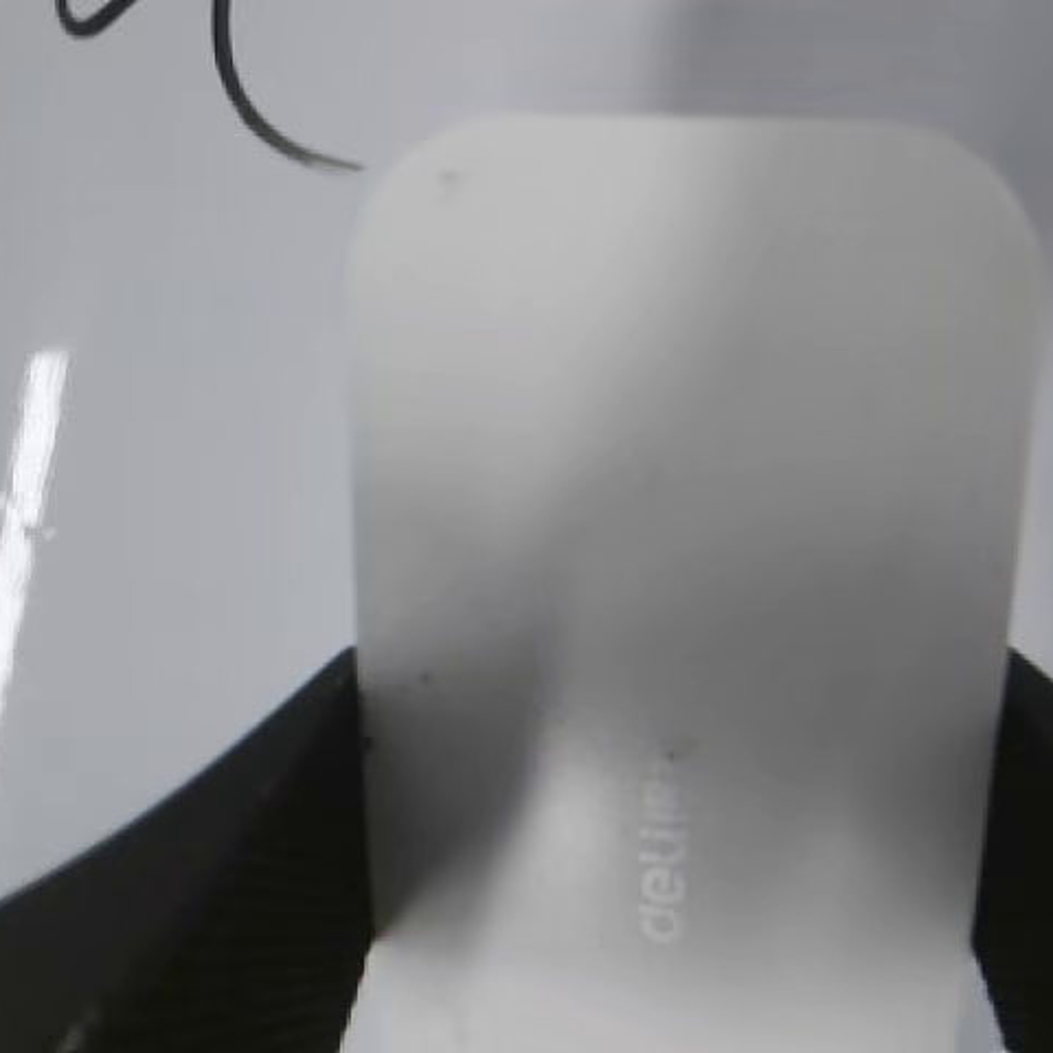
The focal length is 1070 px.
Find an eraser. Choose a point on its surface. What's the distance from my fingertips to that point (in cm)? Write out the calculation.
Where the fingertips would meet: at (668, 712), depth: about 12.1 cm
Eraser: at (685, 485), depth: about 9.5 cm
Forward = object depth - fingertip depth = 9.5 - 12.1 = -2.6 cm
Right of the fingertips: about 0.2 cm
Down from the fingertips: about -2.5 cm
Distance = sqrt(forward^2 + right^2 + down^2) = sqrt((-2.6)^2 + 0.2^2 + (-2.5)^2) = 3.6 cm
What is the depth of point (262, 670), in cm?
23.8
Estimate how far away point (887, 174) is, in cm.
8.9
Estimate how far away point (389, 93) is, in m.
0.208
